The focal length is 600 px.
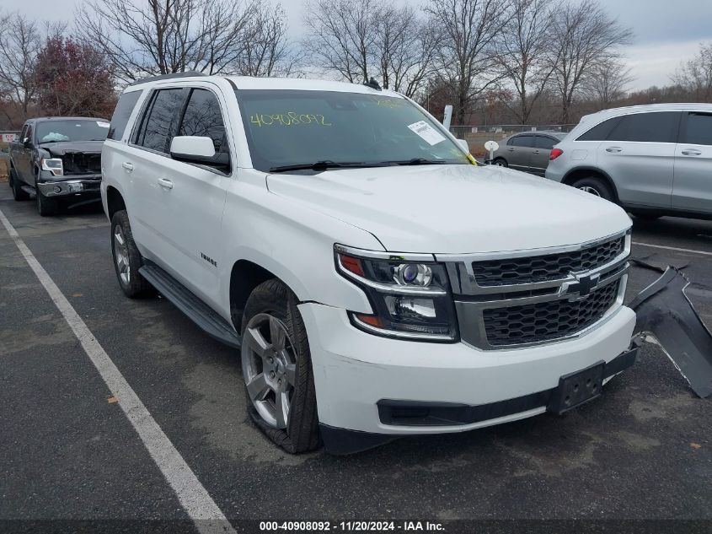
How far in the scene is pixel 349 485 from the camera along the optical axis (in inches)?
109

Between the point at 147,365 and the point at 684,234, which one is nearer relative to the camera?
the point at 147,365

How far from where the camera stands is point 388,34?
38.2m

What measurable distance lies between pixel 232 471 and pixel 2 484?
108cm

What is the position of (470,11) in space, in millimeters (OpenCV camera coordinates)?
(7321, -16310, 38125)

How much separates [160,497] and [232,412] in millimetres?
845

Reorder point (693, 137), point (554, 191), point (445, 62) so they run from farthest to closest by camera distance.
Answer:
point (445, 62) > point (693, 137) > point (554, 191)

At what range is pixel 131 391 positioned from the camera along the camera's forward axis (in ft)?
12.5

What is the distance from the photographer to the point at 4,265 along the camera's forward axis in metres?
7.36

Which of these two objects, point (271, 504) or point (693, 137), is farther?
point (693, 137)

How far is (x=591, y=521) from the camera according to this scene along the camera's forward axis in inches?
98.9

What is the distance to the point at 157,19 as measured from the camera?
16484mm

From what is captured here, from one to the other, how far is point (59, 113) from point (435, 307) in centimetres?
2653

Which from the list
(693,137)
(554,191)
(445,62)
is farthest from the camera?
(445,62)

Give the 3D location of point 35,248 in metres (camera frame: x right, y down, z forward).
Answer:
(-4.52, -0.26, 8.43)

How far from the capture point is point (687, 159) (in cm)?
794

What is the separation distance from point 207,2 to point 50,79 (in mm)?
18102

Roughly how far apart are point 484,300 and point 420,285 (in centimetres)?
28

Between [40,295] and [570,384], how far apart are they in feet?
17.5

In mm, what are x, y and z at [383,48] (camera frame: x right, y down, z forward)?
(1791, -14056, 38438)

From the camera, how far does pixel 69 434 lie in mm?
3297

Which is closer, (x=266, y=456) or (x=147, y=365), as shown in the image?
(x=266, y=456)

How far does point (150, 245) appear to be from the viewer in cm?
489
